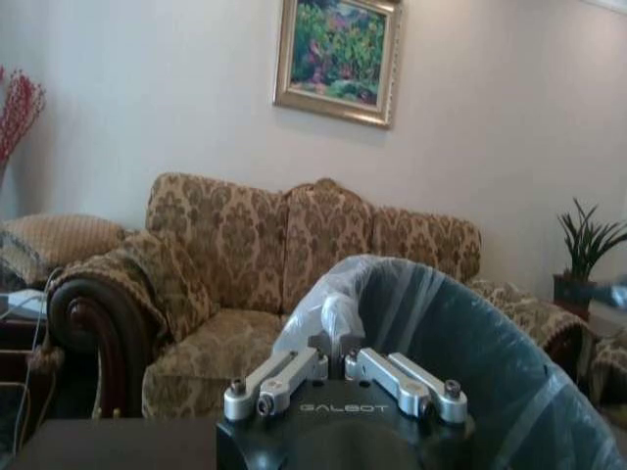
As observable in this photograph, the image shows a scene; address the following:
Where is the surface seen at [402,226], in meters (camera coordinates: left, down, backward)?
(-0.533, -0.045, -1.997)

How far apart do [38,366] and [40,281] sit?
1.294ft

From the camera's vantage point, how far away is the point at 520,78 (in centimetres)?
242.6

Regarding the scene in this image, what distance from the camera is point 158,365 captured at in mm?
1162

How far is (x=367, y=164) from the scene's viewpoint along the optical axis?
2.244 m

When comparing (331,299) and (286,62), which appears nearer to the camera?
(331,299)

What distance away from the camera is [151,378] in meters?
1.144

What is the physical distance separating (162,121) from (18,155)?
2.595 feet

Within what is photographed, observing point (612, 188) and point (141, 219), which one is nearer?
point (141, 219)

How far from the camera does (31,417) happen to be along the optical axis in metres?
1.184

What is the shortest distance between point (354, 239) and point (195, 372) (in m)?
1.086

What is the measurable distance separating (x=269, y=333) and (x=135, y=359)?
1.812 ft

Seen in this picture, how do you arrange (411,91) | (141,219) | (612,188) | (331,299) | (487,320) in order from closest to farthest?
(331,299)
(487,320)
(141,219)
(411,91)
(612,188)

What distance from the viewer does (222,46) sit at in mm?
2007

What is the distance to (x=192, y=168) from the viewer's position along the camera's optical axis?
2.021 meters

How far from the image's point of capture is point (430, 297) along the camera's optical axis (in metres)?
0.300

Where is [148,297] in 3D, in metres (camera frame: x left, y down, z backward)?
(0.665, 0.181, -1.253)

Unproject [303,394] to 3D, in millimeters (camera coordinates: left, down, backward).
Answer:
(7, 59, -157)

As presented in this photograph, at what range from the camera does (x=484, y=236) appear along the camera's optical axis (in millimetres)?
2445

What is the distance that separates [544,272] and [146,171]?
301.5cm

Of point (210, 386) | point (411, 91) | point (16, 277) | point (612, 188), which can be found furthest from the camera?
point (612, 188)

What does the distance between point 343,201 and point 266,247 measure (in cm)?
51.6
